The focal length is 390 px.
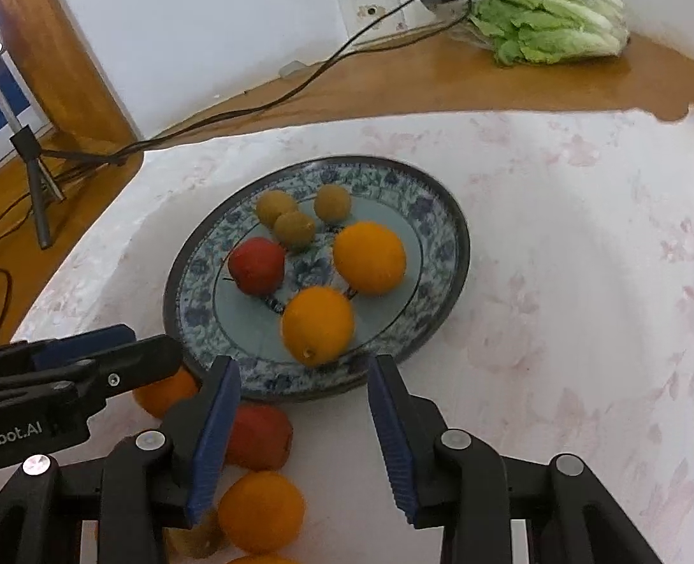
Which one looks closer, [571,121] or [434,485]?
[434,485]

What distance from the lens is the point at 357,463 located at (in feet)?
0.497

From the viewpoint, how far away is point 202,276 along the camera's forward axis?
233 millimetres

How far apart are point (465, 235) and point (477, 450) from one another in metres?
0.131

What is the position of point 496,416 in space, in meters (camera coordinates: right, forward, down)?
(0.063, 0.149, 0.056)

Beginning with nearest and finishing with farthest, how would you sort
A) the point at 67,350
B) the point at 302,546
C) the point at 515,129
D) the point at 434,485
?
the point at 434,485, the point at 302,546, the point at 67,350, the point at 515,129

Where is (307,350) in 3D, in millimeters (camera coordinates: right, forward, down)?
(-16, 162, 29)

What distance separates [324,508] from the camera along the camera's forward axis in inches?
5.57

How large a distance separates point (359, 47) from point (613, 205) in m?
0.431

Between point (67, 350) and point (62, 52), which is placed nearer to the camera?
point (67, 350)

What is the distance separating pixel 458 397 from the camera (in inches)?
6.29

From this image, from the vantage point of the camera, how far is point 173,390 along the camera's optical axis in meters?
0.162

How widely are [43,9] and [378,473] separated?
1.882ft

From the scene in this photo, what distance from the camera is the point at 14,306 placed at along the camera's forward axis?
30.6cm

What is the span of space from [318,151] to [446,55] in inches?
9.28

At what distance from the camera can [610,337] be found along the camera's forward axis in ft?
0.502

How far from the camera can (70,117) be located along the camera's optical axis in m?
0.398

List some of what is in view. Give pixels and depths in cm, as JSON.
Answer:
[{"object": "plate", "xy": [452, 245], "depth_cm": 19.6}]
